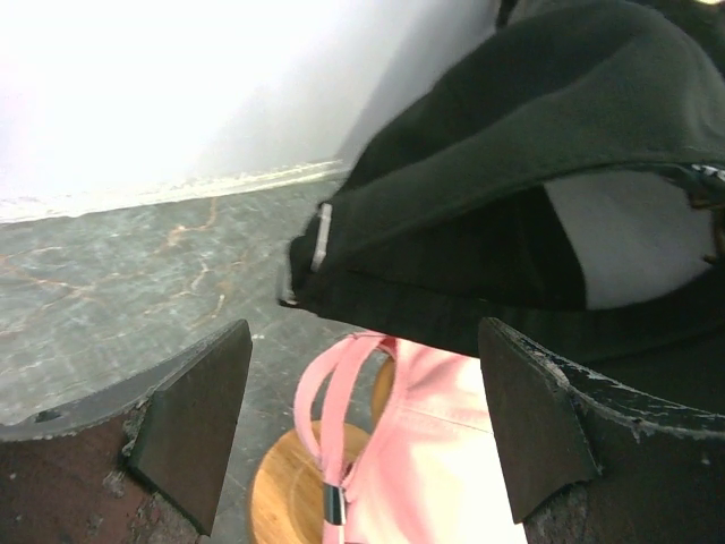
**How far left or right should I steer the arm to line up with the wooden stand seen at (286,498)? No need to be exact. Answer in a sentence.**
The side offset from the fingertips to the wooden stand seen at (286,498) works out to 0.07 m left.

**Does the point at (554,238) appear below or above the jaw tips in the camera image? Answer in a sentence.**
The point at (554,238) appears above the jaw tips in the camera image.

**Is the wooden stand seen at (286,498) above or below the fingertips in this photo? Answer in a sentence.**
In the photo, the wooden stand seen at (286,498) is below the fingertips.

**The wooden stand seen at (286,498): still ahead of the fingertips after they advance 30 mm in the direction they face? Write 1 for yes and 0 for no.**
0

